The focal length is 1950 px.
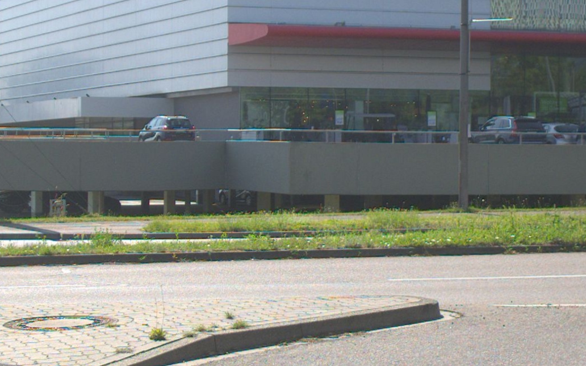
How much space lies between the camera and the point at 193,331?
41.5 feet

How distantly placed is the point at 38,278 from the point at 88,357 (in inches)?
289

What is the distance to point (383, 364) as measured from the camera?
39.8 feet

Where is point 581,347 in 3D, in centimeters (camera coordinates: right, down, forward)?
(192, 109, 1307)

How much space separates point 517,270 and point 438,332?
683 centimetres

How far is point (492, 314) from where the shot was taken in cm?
1499

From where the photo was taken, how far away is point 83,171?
4995 cm

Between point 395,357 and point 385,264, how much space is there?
29.5 feet

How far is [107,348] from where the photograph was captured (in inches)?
480

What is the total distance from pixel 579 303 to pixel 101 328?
492 cm

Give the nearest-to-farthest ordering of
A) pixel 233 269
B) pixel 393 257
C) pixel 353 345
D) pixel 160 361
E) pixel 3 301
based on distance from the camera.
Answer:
pixel 160 361 → pixel 353 345 → pixel 3 301 → pixel 233 269 → pixel 393 257

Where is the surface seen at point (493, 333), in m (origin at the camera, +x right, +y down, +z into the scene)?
(1.40, 1.05, 13.73)

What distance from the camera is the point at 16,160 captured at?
163 ft

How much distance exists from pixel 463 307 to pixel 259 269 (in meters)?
5.14

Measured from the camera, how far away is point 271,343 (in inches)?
505

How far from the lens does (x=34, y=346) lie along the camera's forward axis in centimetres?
1226

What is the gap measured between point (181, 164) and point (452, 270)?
3093 centimetres

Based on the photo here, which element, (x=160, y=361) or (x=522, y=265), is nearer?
(x=160, y=361)

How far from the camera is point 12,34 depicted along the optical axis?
40850 mm

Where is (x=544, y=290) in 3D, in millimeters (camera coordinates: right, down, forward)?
(2293, 972, 17887)

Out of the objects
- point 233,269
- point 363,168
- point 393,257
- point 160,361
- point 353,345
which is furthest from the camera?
point 363,168

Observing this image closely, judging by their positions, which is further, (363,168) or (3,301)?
(363,168)

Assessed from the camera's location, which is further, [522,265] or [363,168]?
[363,168]
